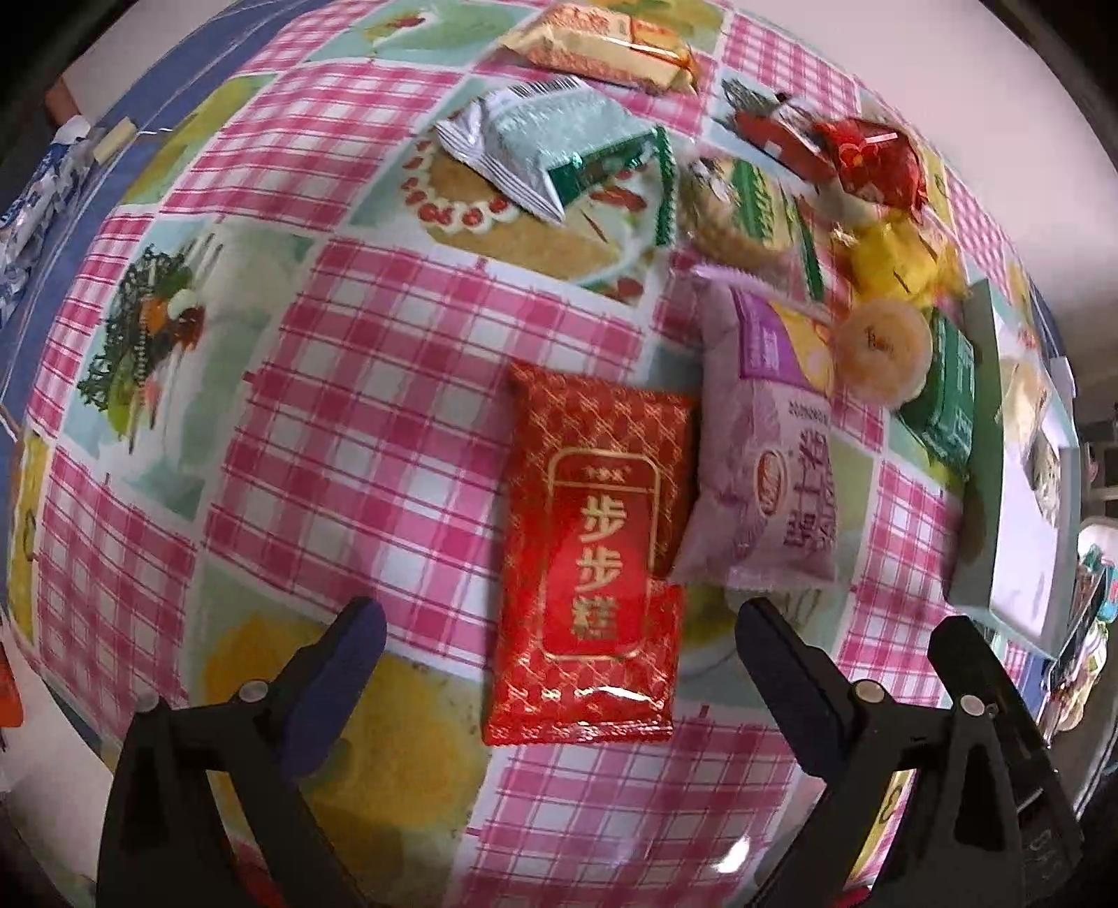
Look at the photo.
**The red snack packet seen at (603, 458) width, in centimetres? A rough figure will do. Reply in plain English.**
The true width of the red snack packet seen at (603, 458) is 5 centimetres.

